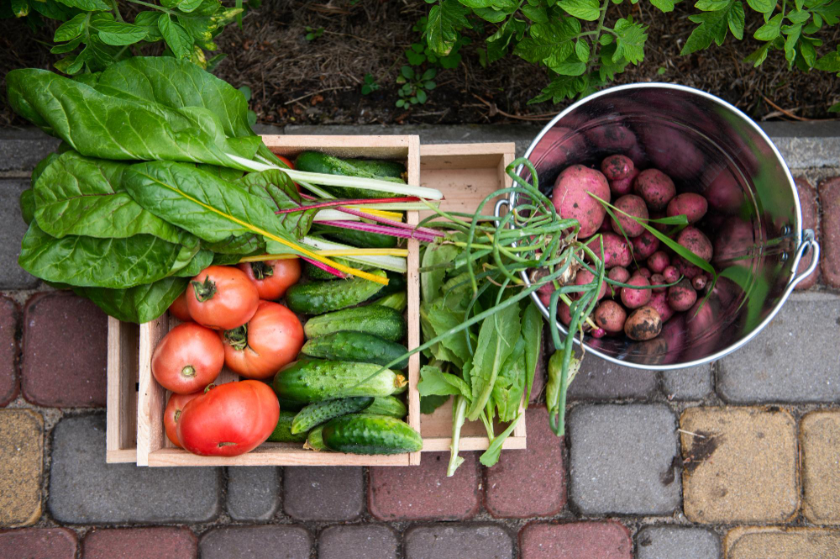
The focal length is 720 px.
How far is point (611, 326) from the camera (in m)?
0.756
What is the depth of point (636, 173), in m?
0.784
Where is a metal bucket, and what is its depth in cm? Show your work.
Position in the image: (731, 217)
Opposite edges: (622, 86), (761, 328)
Apparent size = sqrt((761 - 622)^2 + (328 - 86)^2) = 279 px
True size: about 28.5 cm
Distance from the camera = focal length * true size / apparent size = 720 * 28.5 / 279 = 73.5 cm
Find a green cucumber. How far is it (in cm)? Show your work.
Position in the image: (334, 381)
Opposite edges: (274, 381), (406, 381)
Apparent size = 406 - 274 = 132 px
True size: about 13.0 cm
Distance from the camera = focal length * true size / apparent size = 720 * 13.0 / 132 = 70.9 cm
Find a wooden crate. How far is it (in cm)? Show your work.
Position in the image: (436, 428)
Opposite edges: (110, 461), (513, 155)
Apparent size = sqrt((513 - 110)^2 + (461 - 155)^2) = 506 px
True size: about 52.0 cm
Distance from the camera = focal length * true size / apparent size = 720 * 52.0 / 506 = 74.0 cm
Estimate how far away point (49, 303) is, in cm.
85.6
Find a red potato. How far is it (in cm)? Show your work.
Position in the image: (580, 197)
Opposite edges: (573, 165), (591, 235)
Apparent size = sqrt((591 - 573)^2 + (235 - 165)^2) = 72 px
True size: about 7.5 cm
Distance from the camera = focal length * true size / apparent size = 720 * 7.5 / 72 = 75.0 cm
